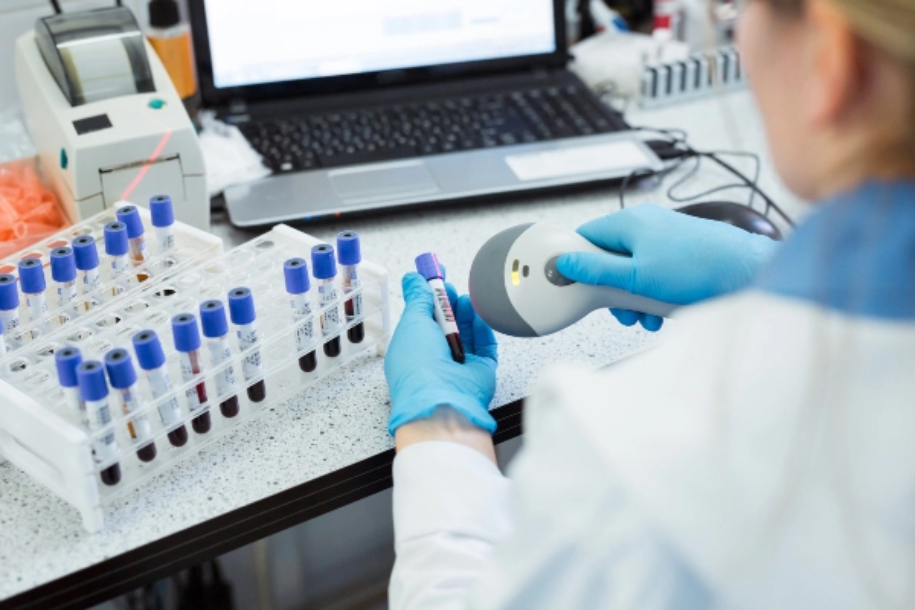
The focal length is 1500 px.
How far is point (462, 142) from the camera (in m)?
1.333
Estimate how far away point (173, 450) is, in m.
0.970
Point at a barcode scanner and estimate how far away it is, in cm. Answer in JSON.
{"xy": [539, 282], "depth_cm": 101.4}
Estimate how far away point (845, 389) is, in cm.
71.3
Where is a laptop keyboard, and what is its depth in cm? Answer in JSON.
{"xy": [424, 128], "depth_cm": 135.6}
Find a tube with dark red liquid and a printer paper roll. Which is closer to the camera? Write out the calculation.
Tube with dark red liquid: pixel (441, 302), depth ~ 104.8 cm
Printer paper roll: pixel (99, 69), depth ~ 117.5 cm
Compare the depths: 104.8 < 117.5
Answer: tube with dark red liquid
